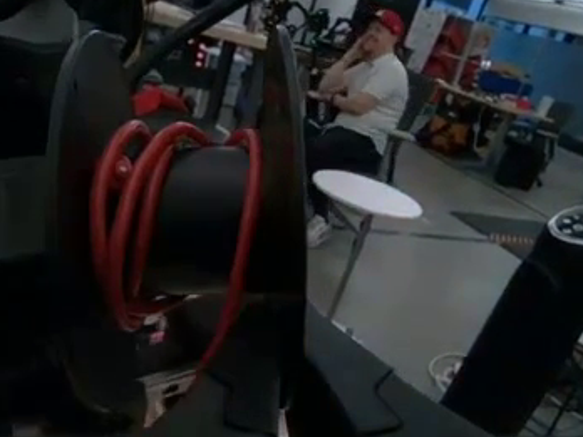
the point at (406,340) ↔ the black spool at (175,230) distance: 2.44 m
distance between the point at (407,307) and the point at (255,406): 2.77 m
range delta the point at (483,72) minus the point at (407,307): 2.62 m
more distant of the black spool at (175,230) / the point at (255,406): the black spool at (175,230)
distance from camera to the point at (406,340): 2.43 m
lens-to-point at (233,385) distance: 0.07 m
camera depth of the point at (535,114): 5.23 m
sensor-to-point at (531,144) distance: 5.28 m
